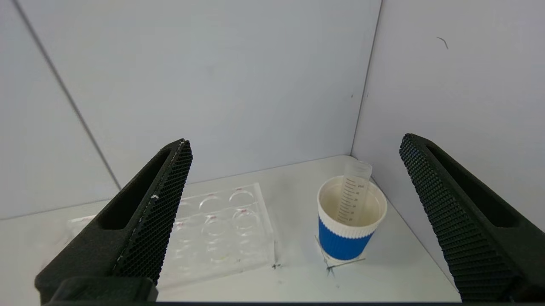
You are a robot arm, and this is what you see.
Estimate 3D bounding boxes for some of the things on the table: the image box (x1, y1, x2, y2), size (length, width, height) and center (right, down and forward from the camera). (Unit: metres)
1. blue and white cup: [317, 176, 387, 262], [0.076, 0.065, 0.091], [0.089, 0.091, 0.341] m
2. clear plastic well plate: [158, 183, 275, 288], [0.141, 0.086, 0.066], [-0.075, 0.102, 0.354] m

